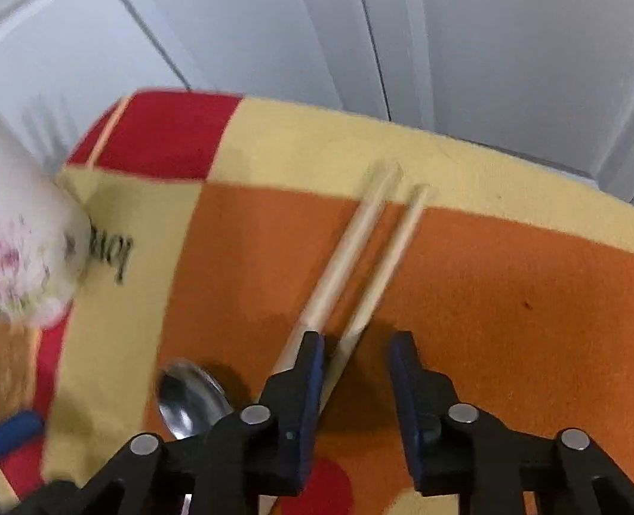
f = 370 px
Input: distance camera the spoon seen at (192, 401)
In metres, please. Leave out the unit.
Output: 0.117
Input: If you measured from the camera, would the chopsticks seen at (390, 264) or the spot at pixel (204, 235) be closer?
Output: chopsticks seen at (390, 264)
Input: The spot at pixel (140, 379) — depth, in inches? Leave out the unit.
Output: 6.0
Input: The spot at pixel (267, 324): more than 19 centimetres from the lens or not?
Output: no
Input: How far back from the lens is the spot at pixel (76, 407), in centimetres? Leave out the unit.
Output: 16.0
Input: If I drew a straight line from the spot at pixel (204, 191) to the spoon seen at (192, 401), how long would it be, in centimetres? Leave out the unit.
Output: 10.7
